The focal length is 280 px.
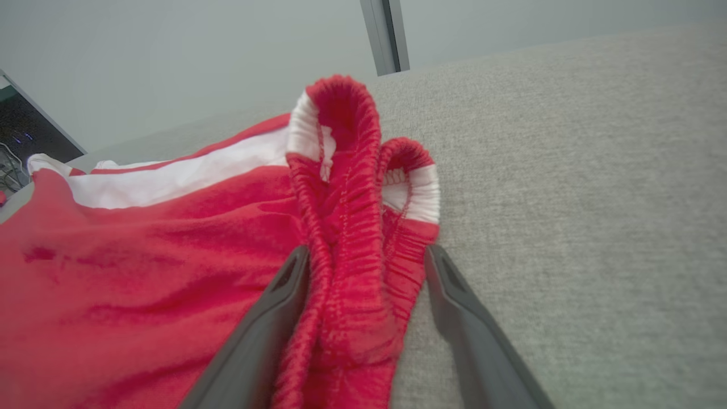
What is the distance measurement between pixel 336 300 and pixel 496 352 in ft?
0.142

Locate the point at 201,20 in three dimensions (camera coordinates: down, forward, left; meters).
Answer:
(-0.410, 0.539, 0.319)

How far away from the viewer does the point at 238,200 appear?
0.121 meters

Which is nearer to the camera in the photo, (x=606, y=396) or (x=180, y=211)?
(x=606, y=396)

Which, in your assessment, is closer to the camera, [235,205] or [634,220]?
[634,220]

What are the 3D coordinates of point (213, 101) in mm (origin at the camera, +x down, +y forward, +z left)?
(-305, 676, 366)

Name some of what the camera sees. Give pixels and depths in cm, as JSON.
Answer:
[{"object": "bunched elastic waistband", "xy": [352, 227], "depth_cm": 9.1}]

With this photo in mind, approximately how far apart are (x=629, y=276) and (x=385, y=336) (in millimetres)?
74

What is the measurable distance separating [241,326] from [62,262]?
0.113 metres

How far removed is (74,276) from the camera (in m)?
0.116

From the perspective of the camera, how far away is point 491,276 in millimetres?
91

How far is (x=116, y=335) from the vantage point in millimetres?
100

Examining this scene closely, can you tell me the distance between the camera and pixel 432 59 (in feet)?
1.739

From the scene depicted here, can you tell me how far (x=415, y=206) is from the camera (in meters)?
0.106

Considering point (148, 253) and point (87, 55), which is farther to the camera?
point (87, 55)

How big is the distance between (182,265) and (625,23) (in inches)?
27.13

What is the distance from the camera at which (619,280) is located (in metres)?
0.080

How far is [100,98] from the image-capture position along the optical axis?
713 millimetres
